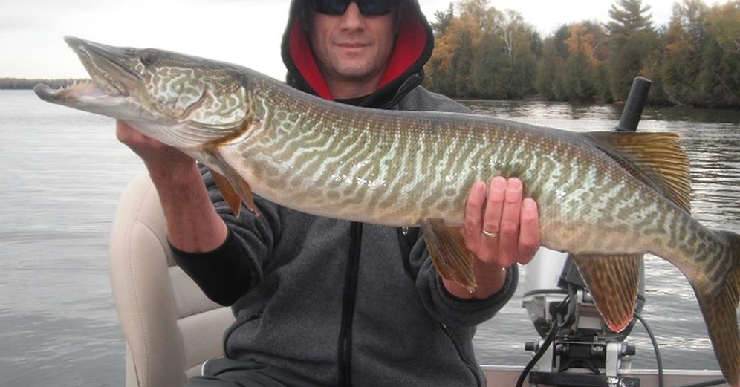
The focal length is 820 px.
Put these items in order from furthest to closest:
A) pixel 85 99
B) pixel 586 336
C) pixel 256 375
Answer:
pixel 586 336 > pixel 256 375 > pixel 85 99

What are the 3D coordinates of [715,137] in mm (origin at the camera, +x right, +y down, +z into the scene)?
(12364, -2022, 28979)

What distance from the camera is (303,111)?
2423mm

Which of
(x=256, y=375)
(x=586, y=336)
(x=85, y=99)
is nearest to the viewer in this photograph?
(x=85, y=99)

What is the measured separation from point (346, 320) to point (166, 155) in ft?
2.87

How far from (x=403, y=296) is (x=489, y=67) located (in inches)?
2896

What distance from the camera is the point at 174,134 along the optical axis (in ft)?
7.70

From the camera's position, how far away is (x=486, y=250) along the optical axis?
8.42ft

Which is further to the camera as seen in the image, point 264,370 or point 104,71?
point 264,370

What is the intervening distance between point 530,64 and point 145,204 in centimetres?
7435

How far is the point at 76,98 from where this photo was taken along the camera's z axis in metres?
2.22

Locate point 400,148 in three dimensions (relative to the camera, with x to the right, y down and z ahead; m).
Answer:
(0.09, -0.13, 2.42)

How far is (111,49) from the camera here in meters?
2.37

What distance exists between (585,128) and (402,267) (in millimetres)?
29660

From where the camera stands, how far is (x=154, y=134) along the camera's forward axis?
7.68 feet

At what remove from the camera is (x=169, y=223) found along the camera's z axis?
2655 mm

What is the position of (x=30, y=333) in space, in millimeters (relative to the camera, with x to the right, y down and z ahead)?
(-2846, 1178, 6966)

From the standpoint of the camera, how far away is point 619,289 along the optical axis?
99.3 inches

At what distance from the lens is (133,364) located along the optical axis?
10.1 feet

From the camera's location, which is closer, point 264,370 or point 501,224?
point 501,224

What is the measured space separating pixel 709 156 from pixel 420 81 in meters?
21.2

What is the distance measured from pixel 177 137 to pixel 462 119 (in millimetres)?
841

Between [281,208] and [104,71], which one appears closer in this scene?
[104,71]
